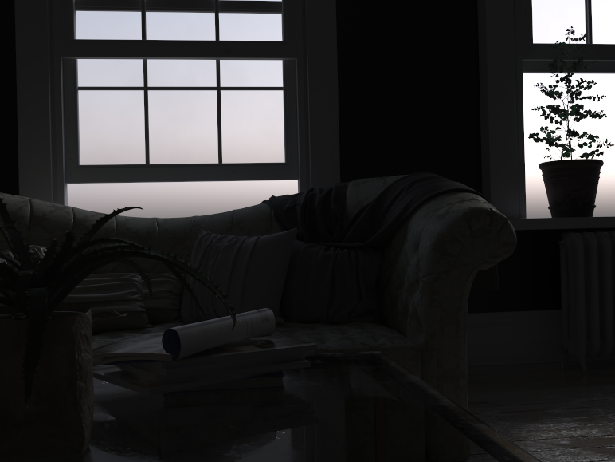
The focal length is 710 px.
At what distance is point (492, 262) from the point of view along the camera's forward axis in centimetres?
274

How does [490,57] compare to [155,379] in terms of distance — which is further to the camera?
[490,57]

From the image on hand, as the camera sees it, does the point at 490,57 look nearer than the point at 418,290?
No

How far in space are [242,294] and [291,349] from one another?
72.0 inches

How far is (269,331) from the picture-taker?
1.45 meters

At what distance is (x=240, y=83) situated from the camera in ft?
13.9

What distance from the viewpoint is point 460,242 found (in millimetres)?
2716

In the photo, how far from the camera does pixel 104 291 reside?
309cm

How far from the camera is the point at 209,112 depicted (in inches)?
166

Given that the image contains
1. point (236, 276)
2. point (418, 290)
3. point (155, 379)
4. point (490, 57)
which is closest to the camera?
point (155, 379)

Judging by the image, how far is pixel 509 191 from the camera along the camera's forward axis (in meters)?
4.36

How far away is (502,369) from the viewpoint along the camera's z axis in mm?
4328

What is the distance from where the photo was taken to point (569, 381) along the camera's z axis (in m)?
3.95

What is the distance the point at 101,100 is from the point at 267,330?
307cm

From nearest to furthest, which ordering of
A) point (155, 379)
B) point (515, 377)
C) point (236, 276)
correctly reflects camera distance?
point (155, 379), point (236, 276), point (515, 377)

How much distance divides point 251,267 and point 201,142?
50.5 inches

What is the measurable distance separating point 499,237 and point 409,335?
526mm

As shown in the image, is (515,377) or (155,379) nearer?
(155,379)

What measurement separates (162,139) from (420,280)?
6.68 ft

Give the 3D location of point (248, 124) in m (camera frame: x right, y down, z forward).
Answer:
(-0.36, -0.64, 4.25)

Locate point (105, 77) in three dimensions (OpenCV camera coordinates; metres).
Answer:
(-1.19, -0.90, 4.13)

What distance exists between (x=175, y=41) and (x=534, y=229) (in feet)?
7.85

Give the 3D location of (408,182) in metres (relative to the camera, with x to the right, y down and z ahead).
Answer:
(0.47, -0.23, 3.32)
